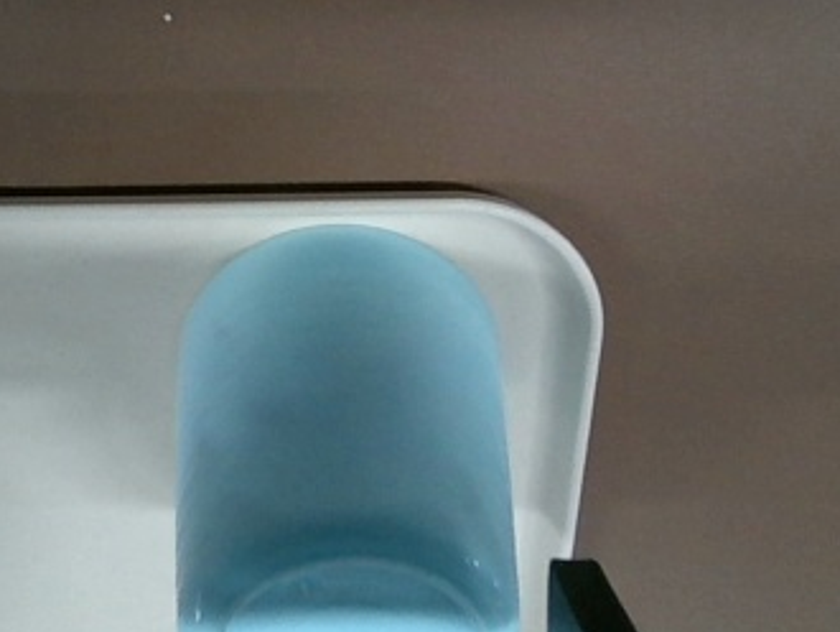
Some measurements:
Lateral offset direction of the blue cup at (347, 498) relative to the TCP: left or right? right
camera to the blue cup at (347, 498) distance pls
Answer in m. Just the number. 0.149
